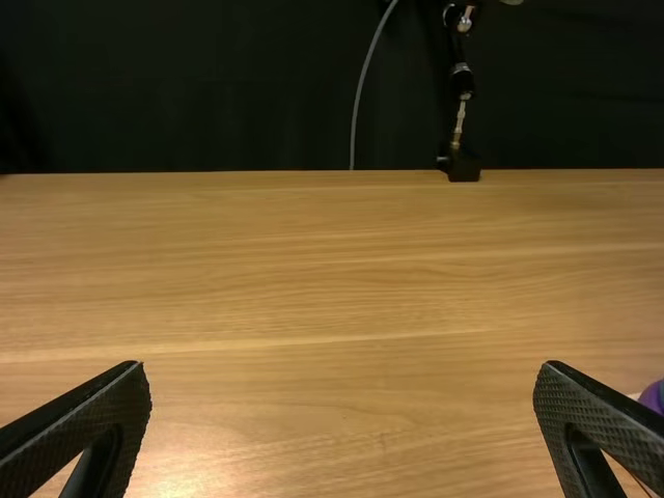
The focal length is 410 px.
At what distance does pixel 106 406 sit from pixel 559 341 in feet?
1.111

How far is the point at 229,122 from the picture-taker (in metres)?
0.620

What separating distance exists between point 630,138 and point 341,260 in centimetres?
65.2

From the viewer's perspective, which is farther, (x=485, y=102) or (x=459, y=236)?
(x=485, y=102)

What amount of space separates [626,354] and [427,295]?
6.25 inches

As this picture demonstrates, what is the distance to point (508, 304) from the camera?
361mm

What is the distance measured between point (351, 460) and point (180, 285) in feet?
0.714

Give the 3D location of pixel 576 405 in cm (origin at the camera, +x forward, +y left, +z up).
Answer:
(6.9, -4.1, -2.7)

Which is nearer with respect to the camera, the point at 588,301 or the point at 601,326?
the point at 601,326

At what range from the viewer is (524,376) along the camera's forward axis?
29.2cm

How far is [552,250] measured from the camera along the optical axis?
443mm

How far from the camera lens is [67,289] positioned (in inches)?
13.97

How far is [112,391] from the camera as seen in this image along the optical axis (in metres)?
0.071

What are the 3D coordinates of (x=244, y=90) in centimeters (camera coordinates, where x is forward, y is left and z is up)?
(59.9, 13.5, 23.2)

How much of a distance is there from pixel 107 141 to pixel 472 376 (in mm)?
606

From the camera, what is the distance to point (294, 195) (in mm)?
536

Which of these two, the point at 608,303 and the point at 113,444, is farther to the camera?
the point at 608,303

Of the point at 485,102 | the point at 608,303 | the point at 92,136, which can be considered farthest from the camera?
the point at 485,102

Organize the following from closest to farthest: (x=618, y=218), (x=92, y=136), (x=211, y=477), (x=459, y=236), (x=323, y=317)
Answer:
(x=211, y=477), (x=323, y=317), (x=459, y=236), (x=618, y=218), (x=92, y=136)

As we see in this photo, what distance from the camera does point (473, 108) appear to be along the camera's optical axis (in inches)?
26.25

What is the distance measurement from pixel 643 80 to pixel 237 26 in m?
0.668

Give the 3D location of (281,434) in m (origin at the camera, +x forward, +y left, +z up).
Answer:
(0.247, 0.033, -0.115)

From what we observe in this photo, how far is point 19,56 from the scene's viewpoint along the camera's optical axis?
0.547 m
